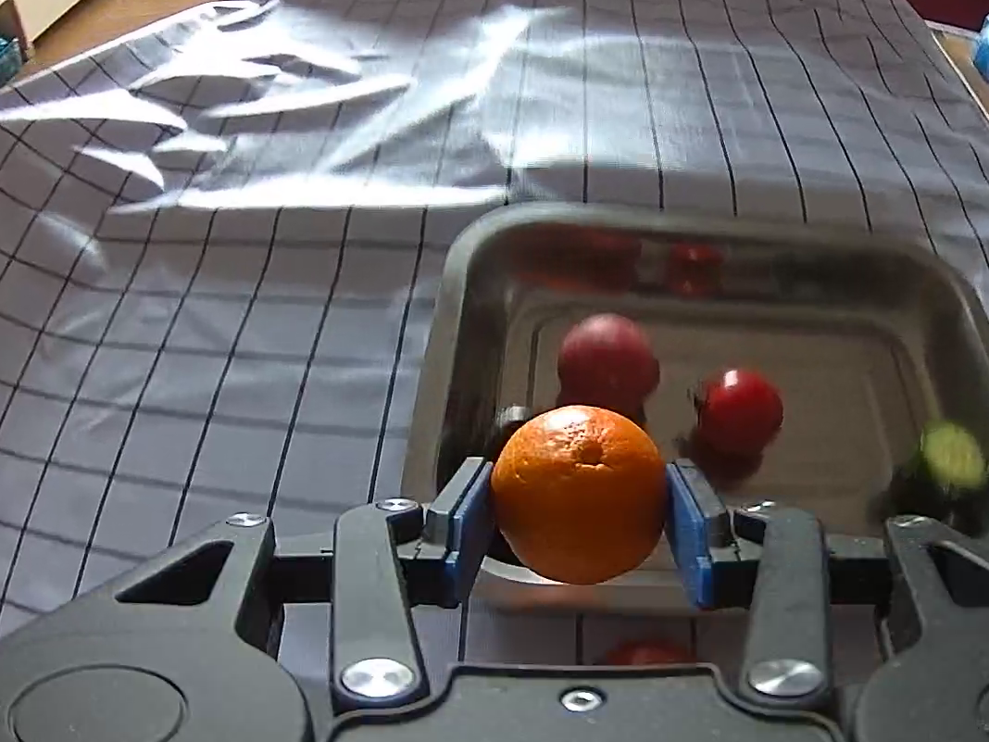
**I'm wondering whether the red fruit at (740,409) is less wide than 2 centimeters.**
no

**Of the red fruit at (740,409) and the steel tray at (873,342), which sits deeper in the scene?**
the steel tray

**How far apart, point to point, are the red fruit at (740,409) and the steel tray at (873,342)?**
approximately 10 centimeters

